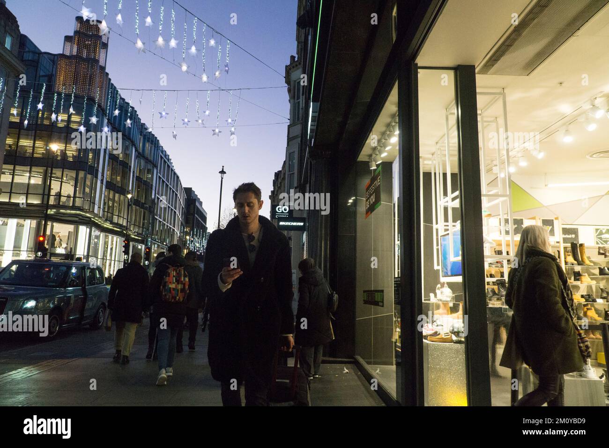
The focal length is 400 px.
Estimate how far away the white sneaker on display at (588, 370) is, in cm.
394.5
